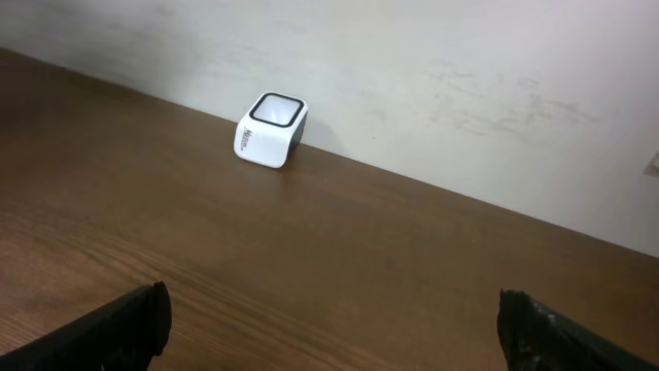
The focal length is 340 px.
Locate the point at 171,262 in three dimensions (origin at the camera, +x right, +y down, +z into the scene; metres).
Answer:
(-0.153, 0.077, 0.328)

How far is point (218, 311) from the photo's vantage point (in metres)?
0.291

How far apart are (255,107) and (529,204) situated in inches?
20.01

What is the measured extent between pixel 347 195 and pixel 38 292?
1.226 ft

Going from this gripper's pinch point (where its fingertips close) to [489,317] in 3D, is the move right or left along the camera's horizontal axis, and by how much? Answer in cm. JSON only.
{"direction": "right", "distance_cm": 17.4}

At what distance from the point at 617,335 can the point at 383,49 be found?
0.492 meters

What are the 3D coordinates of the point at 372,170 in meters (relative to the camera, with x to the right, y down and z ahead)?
(0.085, -0.025, 0.623)

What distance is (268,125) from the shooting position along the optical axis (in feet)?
1.743

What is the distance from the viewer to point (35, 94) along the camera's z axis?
0.603m

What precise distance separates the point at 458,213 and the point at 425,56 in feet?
0.861

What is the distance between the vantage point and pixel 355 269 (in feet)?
1.234

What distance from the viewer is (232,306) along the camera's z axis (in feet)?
0.979

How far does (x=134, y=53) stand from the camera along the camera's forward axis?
0.695m

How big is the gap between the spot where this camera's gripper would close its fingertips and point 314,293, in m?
0.249

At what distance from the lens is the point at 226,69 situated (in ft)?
2.132

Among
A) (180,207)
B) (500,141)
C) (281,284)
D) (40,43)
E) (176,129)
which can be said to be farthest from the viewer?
(40,43)

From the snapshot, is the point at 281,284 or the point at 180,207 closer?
the point at 281,284

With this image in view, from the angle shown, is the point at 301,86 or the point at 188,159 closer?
the point at 188,159

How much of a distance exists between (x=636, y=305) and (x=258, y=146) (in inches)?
22.18

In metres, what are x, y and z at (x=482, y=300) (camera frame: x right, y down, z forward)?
(0.176, 0.131, 0.376)

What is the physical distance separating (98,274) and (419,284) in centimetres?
32.1

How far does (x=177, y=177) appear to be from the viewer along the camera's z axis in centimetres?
46.4

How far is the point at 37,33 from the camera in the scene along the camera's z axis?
0.745 metres

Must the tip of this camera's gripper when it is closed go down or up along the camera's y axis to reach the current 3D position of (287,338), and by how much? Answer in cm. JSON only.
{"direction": "down", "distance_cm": 9.6}

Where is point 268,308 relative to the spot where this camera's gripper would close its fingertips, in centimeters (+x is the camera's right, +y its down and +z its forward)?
(-5.3, 7.9, 21.0)

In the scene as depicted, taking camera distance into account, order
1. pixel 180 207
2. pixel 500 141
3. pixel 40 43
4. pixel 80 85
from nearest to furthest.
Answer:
1. pixel 180 207
2. pixel 500 141
3. pixel 80 85
4. pixel 40 43

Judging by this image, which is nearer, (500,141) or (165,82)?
(500,141)
